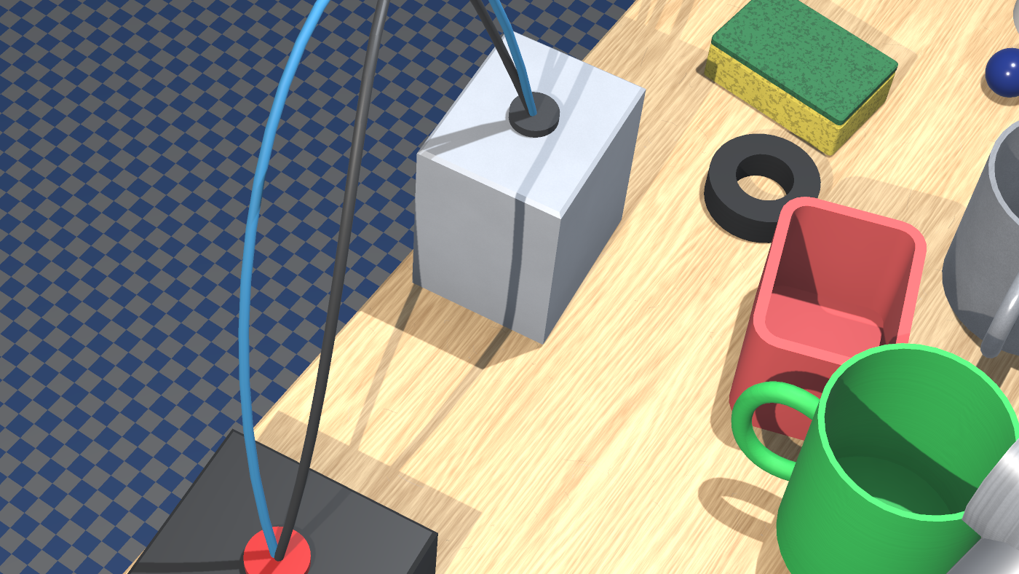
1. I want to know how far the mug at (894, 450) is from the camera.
934 mm
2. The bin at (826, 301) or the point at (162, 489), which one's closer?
the bin at (826, 301)
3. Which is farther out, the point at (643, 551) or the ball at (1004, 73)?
the ball at (1004, 73)
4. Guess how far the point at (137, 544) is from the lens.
1794 mm
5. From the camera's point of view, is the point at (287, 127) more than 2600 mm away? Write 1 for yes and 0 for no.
0
